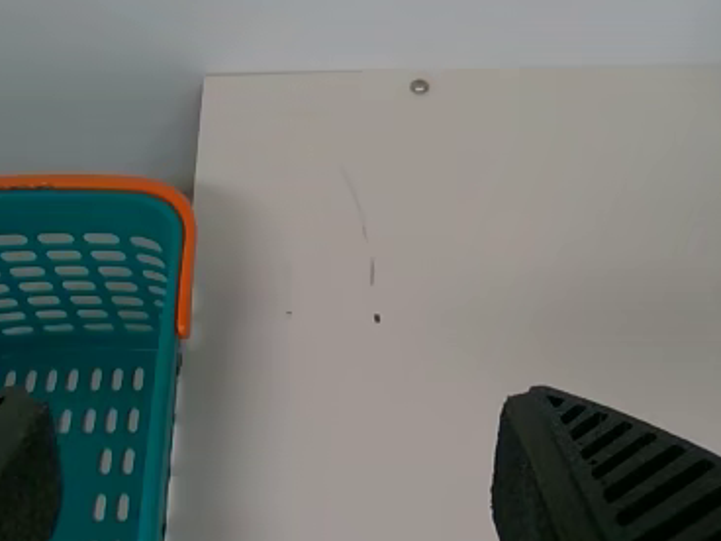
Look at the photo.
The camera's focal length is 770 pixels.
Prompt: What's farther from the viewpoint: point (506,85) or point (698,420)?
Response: Point (506,85).

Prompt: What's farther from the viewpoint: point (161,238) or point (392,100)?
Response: Point (392,100).

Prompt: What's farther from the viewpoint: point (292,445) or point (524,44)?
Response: Point (524,44).

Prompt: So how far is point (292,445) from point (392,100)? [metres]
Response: 0.285 m.

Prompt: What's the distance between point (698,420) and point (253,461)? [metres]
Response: 0.270 m.

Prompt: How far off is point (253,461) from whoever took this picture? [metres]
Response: 0.446 m.

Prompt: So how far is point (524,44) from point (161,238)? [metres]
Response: 0.312 m.

